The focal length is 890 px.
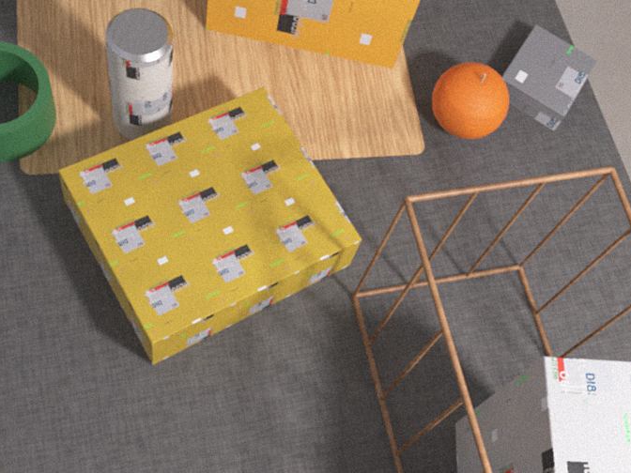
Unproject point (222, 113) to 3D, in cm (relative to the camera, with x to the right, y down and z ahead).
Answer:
(-8.2, -10.8, 78.7)

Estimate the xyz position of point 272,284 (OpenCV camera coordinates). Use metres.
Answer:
(-0.035, 0.039, 0.731)

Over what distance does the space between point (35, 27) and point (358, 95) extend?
0.317m

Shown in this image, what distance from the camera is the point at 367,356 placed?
2.537 feet

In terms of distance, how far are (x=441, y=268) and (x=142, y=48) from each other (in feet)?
1.081

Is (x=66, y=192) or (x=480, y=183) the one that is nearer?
(x=66, y=192)

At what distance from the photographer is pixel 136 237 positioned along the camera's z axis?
2.384ft

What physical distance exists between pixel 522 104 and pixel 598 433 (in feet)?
1.394

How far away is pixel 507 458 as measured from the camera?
0.634 metres

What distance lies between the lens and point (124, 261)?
71.7 cm

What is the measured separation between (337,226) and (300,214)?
33 mm

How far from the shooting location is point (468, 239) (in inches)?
33.06

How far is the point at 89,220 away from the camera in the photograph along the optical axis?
727 mm

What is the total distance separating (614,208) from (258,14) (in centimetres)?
39.8

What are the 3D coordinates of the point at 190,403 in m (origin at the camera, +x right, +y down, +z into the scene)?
(-0.103, 0.137, 0.738)

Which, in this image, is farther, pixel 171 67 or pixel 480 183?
pixel 480 183

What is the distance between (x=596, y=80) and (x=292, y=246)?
1352 millimetres

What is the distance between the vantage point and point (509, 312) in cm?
81.5

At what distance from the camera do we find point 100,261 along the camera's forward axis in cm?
75.8

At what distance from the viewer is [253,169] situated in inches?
30.26
